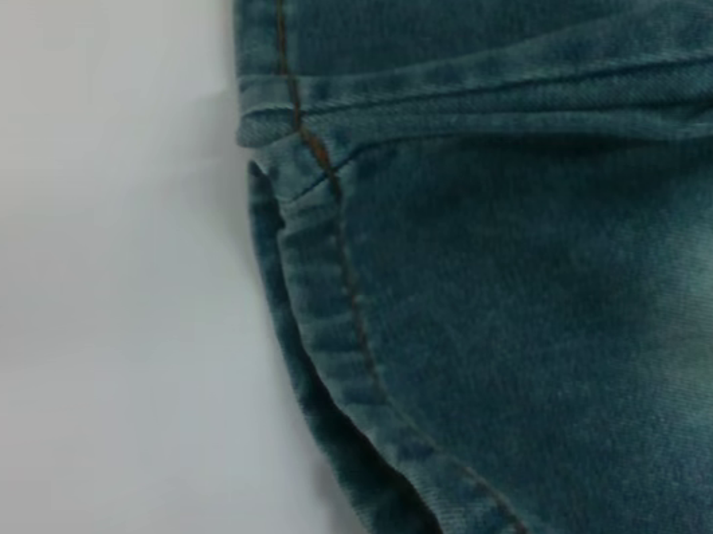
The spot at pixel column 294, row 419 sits 220 mm from the camera.
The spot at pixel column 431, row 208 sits 220 mm from the camera.
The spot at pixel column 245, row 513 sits 217 mm from the camera.
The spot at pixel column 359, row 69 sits 234 mm from the camera.
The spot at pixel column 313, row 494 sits 217 mm from the camera.
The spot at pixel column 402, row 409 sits 215 mm from the camera.
